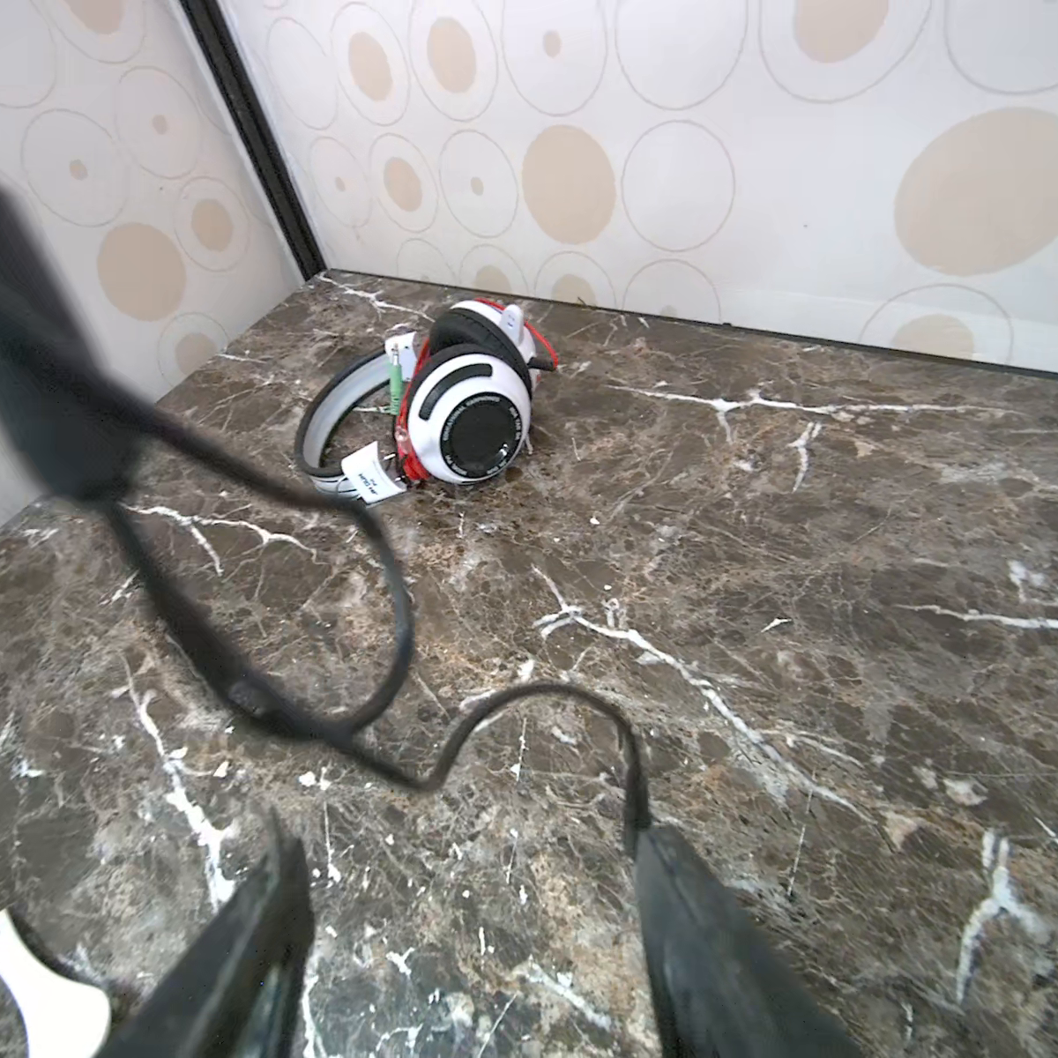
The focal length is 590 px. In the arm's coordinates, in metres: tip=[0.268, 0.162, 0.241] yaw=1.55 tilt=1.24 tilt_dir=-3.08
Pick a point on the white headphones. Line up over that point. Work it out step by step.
White headphones: at (464, 420)
Spot straight below the gripper: (594, 1031)
Error right in the picture: about -0.042 m
Error up in the picture: about 0.318 m
Picture right, in the arm's axes = (cos(yaw), sin(yaw)) = (cos(1.55), sin(1.55)) = (0.021, 1.000)
Picture up, in the arm's axes = (-sin(yaw), cos(yaw)) = (-1.000, 0.021)
Move = error right * picture right + error up * picture up = -0.042 * (0.021, 1.000) + 0.318 * (-1.000, 0.021) = (-0.319, -0.035) m
Goal = tip + move = (0.268, 0.162) + (-0.319, -0.035) = (-0.051, 0.127) m
Distance to move = sqrt((-0.319)^2 + (-0.035)^2) = 0.321 m
Lined up already (within 0.02 m)? 0.321 >= 0.02, so no
